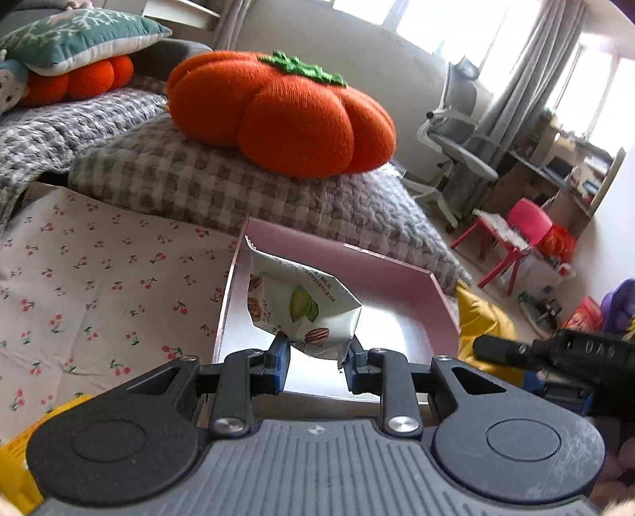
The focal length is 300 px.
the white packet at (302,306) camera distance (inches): 5
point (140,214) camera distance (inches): 12
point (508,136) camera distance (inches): 67
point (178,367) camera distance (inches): 3
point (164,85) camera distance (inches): 22
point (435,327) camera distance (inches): 13
